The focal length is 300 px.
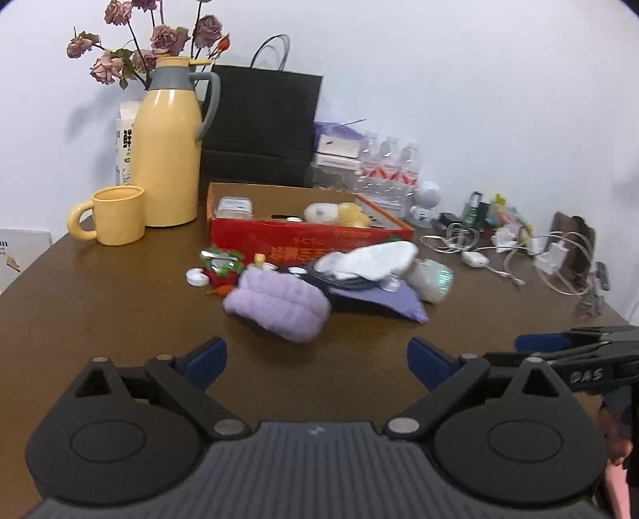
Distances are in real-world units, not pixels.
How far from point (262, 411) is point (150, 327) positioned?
0.147m

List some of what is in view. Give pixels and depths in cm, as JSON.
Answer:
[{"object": "small white cap", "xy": [197, 276], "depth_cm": 34.7}, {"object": "white pouch", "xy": [372, 260], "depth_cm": 35.7}, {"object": "open red box", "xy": [304, 236], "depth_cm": 41.1}, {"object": "yellow mug", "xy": [116, 216], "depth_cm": 37.3}, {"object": "rolled lilac towel", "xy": [280, 306], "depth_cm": 27.5}, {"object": "bare brown table", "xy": [120, 311], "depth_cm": 27.1}]

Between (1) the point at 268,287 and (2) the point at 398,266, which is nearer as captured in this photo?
(1) the point at 268,287

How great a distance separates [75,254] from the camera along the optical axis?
1.120 ft

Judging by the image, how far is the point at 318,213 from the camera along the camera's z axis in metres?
0.574

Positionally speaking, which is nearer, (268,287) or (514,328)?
(268,287)

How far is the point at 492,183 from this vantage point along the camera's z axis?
0.837 metres

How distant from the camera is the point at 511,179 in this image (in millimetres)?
840

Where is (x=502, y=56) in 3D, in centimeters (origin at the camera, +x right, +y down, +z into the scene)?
(58.0, -66.4, 63.3)

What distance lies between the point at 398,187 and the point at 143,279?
2.109ft

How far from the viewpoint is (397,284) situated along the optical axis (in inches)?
14.64

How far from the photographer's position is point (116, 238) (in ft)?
1.266

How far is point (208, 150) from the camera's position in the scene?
579mm

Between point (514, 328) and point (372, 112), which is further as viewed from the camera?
point (372, 112)

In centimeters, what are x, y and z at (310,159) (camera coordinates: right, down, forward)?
(-1.9, -23.2, 62.0)

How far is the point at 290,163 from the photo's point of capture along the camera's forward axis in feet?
2.035

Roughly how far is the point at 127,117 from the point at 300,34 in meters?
0.442

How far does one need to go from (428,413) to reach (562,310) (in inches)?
25.58
